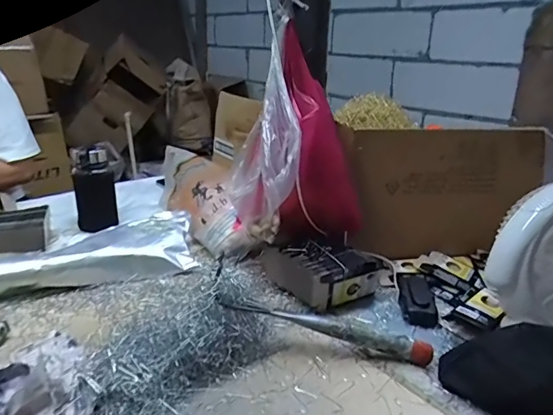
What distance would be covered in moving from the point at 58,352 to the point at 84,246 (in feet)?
0.844

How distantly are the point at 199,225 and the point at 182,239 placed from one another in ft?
0.175

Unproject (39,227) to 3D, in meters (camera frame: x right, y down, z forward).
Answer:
(-0.426, 0.037, 0.803)

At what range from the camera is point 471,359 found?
0.503 meters

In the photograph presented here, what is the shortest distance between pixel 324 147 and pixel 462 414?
40.3 cm

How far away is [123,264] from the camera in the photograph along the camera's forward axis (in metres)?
0.746

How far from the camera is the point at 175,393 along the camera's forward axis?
0.498m

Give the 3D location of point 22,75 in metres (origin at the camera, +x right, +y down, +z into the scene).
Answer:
(-1.150, -0.595, 2.020)

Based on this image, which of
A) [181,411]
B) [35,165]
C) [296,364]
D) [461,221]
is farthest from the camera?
[35,165]

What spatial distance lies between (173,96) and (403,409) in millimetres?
2511

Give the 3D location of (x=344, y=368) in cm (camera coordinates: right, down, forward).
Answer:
(8.5, 20.1, 55.9)

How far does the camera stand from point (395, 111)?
116.5 centimetres

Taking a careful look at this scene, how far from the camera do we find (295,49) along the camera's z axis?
678mm

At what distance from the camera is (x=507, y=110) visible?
1687 millimetres

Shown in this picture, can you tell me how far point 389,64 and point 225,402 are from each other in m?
1.948

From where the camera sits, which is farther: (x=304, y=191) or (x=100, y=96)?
(x=100, y=96)

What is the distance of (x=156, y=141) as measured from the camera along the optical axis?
2850 mm

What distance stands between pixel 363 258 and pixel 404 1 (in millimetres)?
1722

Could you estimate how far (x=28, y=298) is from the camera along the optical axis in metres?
0.702

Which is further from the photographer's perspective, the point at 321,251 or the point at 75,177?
the point at 75,177

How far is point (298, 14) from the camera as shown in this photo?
26.73 inches

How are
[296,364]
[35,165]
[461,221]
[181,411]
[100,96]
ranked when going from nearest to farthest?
1. [181,411]
2. [296,364]
3. [461,221]
4. [35,165]
5. [100,96]

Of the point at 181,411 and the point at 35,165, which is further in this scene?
the point at 35,165
